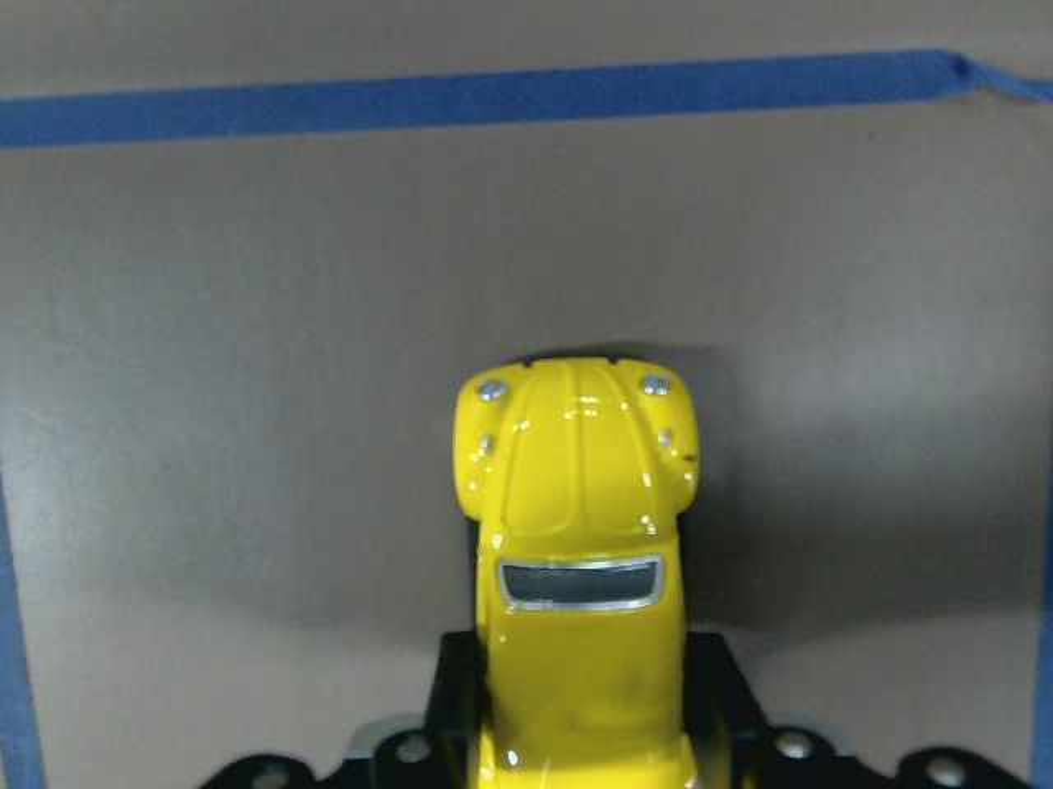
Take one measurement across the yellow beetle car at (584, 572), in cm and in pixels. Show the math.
Physical size ≈ 3.8 cm
Edge pixels: (476, 572), (681, 572)
Size in the image = 681 - 476 = 205 px
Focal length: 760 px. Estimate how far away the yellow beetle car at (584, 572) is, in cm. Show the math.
Depth = focal length * physical size / size in the image = 760 * 3.8 / 205 = 14.1 cm
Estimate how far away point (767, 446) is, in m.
0.169
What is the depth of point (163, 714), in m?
0.181
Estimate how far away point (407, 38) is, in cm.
15.8
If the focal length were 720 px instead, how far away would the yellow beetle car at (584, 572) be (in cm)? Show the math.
Depth = focal length * physical size / size in the image = 720 * 3.8 / 205 = 13.3 cm
